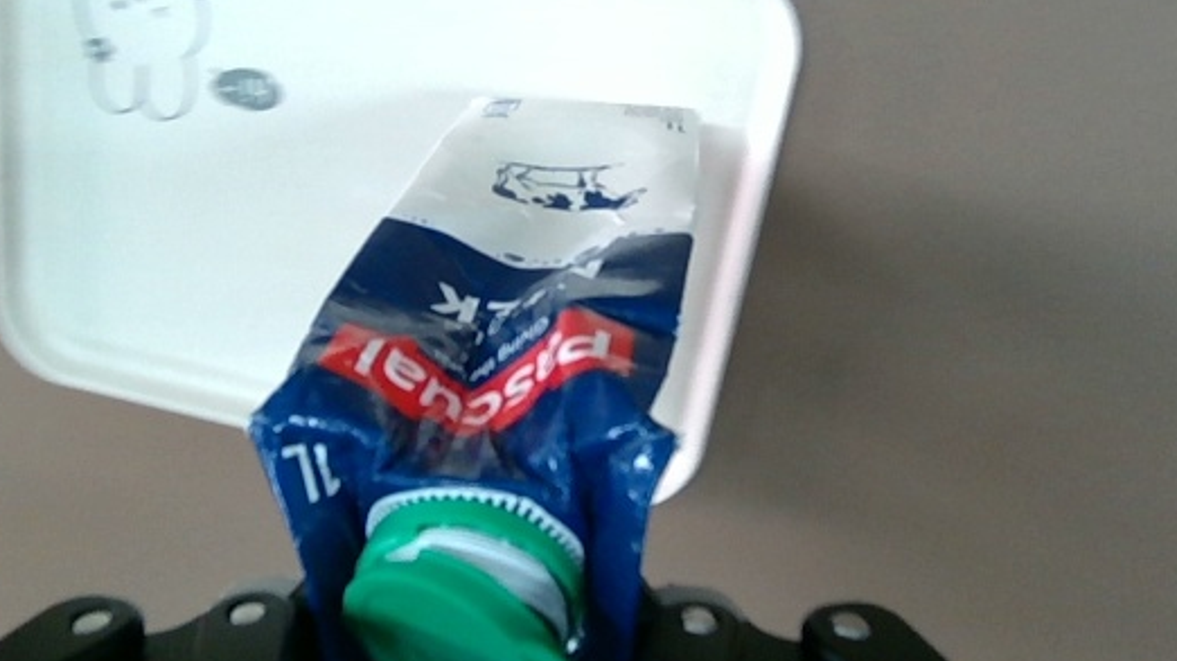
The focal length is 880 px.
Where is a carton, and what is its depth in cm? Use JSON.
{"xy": [501, 339], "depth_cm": 12.4}
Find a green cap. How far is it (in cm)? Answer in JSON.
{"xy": [474, 623], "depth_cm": 9.7}
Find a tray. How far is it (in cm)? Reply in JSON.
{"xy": [276, 136], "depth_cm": 34.3}
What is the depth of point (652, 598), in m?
0.120
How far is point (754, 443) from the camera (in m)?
0.349
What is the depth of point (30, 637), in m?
0.103
